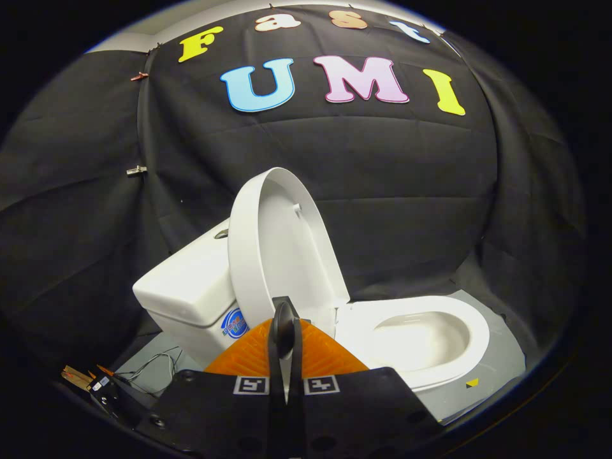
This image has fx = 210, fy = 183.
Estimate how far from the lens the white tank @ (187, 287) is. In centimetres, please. 14.9cm
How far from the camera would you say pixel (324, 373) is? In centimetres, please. 7.4cm
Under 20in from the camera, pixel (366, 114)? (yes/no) no
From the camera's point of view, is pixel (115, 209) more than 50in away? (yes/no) no
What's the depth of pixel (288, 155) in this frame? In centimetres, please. 73.9cm
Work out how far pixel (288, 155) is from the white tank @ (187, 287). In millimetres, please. 699mm
